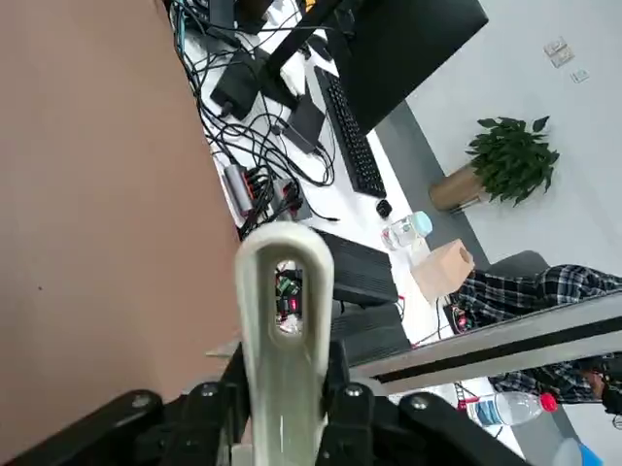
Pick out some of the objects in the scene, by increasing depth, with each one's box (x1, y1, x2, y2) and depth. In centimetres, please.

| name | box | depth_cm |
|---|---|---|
| clear plastic bottle | [466, 392, 558, 426] | 76.3 |
| black monitor | [327, 0, 488, 133] | 79.6 |
| black power adapter | [283, 92, 326, 153] | 91.5 |
| clear plastic bottle | [381, 211, 432, 250] | 95.8 |
| tissue box | [411, 240, 474, 304] | 97.0 |
| black keyboard | [315, 67, 386, 198] | 103.5 |
| black computer mouse | [307, 34, 332, 61] | 120.9 |
| green potted plant | [430, 116, 559, 210] | 283.3 |

